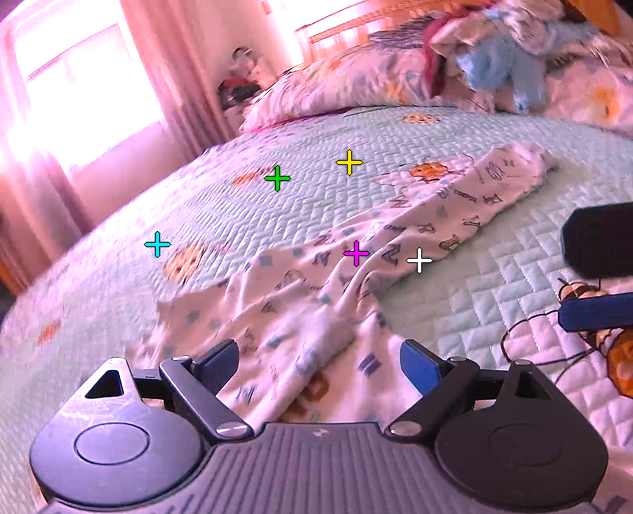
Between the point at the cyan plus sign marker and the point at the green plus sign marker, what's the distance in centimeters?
25.9 centimeters.
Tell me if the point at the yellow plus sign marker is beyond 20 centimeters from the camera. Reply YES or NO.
YES.
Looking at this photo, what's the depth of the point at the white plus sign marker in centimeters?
22.0 centimeters.
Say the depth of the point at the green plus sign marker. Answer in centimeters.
53.0 centimeters.
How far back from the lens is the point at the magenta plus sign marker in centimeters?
23.9 centimeters.
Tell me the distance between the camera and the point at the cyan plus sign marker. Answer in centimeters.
49.5 centimeters.
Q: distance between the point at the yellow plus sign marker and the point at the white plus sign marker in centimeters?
30.1 centimeters.
